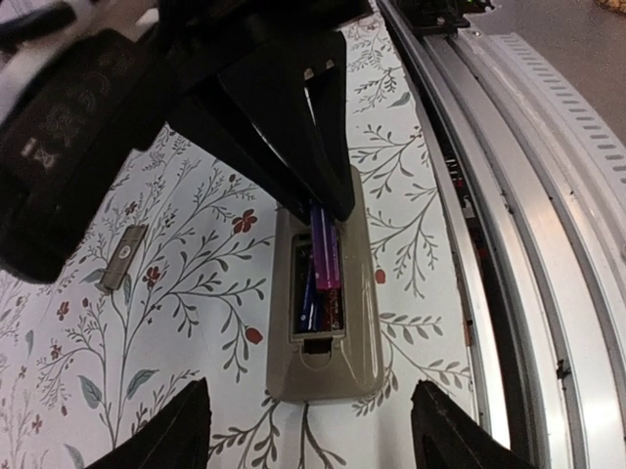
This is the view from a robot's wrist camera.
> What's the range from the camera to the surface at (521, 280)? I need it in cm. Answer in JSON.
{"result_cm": 14}
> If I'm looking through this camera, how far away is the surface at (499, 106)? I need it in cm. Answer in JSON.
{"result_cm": 21}
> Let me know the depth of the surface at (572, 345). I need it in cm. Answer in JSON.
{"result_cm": 11}
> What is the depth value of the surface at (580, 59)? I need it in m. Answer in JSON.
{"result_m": 0.23}
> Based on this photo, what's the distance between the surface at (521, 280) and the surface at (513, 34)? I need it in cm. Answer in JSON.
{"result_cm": 31}
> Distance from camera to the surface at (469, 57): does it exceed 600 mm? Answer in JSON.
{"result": false}
